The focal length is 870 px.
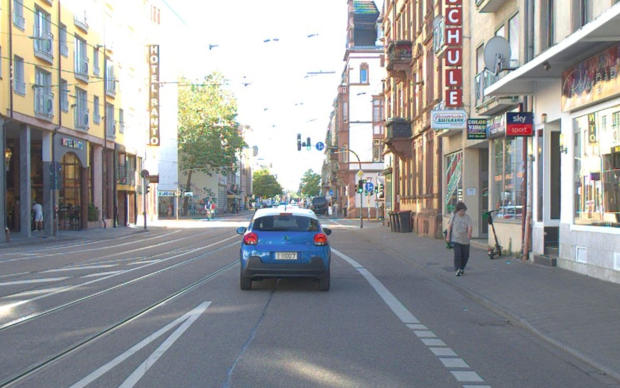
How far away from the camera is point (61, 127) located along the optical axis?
145ft

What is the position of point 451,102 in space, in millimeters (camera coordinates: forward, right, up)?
(29196, 4775, 2939)

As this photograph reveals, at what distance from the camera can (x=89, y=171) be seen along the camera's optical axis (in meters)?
57.6

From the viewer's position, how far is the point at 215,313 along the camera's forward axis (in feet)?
40.6

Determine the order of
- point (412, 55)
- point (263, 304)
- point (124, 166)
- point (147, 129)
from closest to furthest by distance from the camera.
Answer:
point (263, 304)
point (412, 55)
point (124, 166)
point (147, 129)

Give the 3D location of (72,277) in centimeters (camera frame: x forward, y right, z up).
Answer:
(1851, -506, -169)

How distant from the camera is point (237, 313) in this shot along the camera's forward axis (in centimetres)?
1245

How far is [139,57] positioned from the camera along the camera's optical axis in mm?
65413

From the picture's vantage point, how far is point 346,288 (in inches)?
643

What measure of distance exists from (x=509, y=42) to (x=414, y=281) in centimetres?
878

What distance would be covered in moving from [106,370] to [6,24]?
31.2 meters

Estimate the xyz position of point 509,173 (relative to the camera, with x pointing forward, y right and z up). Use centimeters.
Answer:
(2393, 552, 53)

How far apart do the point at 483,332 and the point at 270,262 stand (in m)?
5.32

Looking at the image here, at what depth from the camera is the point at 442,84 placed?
3524 centimetres

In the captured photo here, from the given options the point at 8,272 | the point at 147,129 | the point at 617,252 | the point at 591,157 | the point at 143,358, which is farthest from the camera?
the point at 147,129

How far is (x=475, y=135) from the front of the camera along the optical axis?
25914mm

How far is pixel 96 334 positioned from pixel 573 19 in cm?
1224

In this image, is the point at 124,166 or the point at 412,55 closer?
the point at 412,55

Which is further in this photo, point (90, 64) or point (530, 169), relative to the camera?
point (90, 64)

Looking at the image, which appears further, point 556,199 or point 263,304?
point 556,199

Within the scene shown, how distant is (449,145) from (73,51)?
22.8m

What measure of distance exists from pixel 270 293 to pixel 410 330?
4.71m

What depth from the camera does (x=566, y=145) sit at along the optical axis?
60.6 feet
